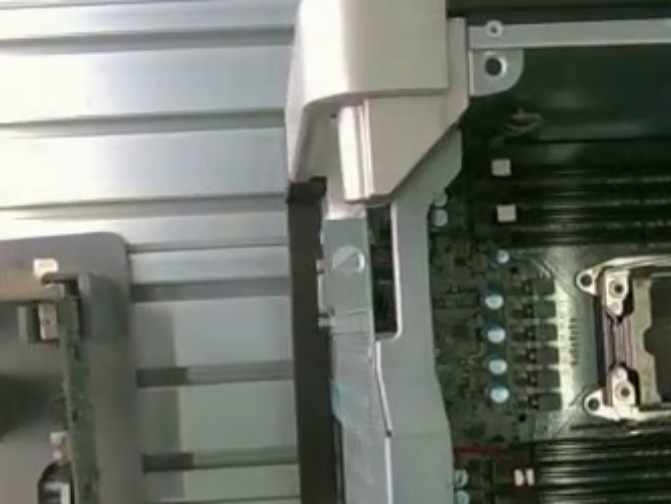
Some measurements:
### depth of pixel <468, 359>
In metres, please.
Maybe 0.359 metres.

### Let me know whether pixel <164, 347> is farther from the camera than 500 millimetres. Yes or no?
no

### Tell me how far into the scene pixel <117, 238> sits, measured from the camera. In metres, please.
Roughly 0.365 metres.

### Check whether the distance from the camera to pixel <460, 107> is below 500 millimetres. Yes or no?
yes

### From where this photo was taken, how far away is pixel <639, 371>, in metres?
Approximately 0.358 metres.

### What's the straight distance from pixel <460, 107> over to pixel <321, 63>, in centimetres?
About 3.9 centimetres, straight-line.

